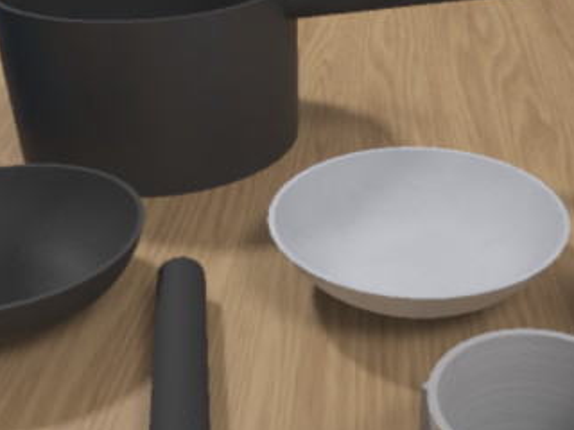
In this image, the depth of the spot at (325, 219) is roughly fifty-three centimetres.
The cup located at (544, 427) is at a depth of thirty-three centimetres.
The distance from the camera to the spot at (158, 25) is fifty-three centimetres.
